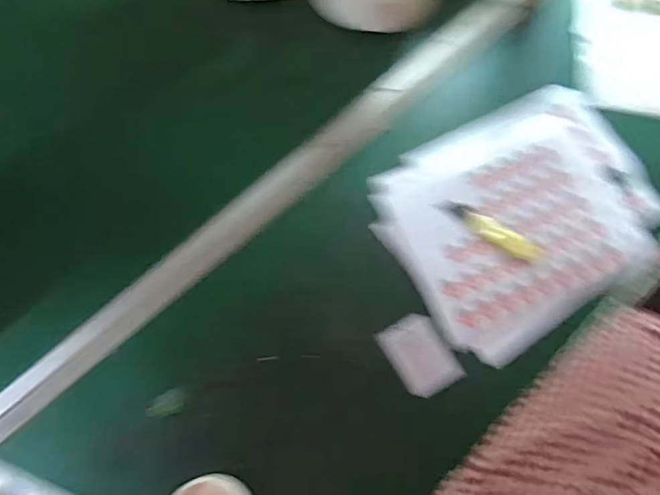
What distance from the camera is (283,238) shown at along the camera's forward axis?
530 millimetres

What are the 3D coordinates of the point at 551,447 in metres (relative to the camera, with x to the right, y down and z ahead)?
(0.194, 0.175, 0.430)

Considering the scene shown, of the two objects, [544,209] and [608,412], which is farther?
[544,209]

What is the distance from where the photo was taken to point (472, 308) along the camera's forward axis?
515 mm

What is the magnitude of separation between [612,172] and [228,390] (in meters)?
0.495

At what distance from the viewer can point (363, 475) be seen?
18.82 inches

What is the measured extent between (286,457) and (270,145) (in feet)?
1.259

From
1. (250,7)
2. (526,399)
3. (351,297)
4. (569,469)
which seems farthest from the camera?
(250,7)

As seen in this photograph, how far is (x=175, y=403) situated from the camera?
19.33 inches

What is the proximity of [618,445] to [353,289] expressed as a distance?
0.276m

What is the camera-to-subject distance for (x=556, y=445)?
0.430 meters

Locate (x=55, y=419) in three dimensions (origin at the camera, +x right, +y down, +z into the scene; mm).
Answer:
(-266, 166, 476)

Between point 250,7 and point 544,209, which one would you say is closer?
point 544,209

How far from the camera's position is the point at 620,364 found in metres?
0.467

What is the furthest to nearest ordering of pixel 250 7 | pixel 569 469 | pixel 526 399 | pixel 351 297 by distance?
pixel 250 7, pixel 351 297, pixel 526 399, pixel 569 469

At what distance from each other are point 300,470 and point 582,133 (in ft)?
1.645

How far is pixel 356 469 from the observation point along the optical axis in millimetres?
480

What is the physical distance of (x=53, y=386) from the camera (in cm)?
48.8

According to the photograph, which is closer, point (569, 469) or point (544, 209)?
point (569, 469)

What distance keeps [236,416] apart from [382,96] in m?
0.399

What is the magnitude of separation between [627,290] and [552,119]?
0.225 meters

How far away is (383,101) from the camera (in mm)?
590

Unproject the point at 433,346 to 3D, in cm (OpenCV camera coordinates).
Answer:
(10.6, 10.2, 50.7)
